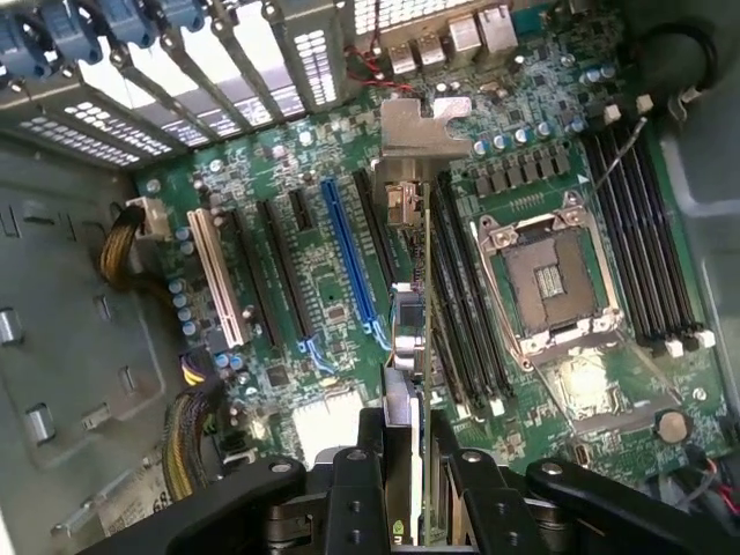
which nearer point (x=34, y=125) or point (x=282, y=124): point (x=34, y=125)
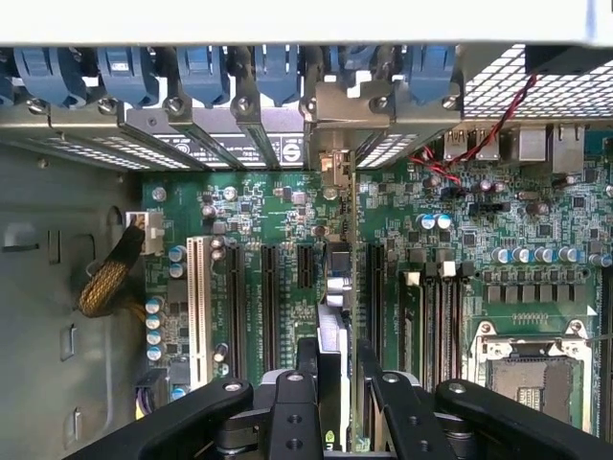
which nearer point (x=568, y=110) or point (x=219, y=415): point (x=219, y=415)
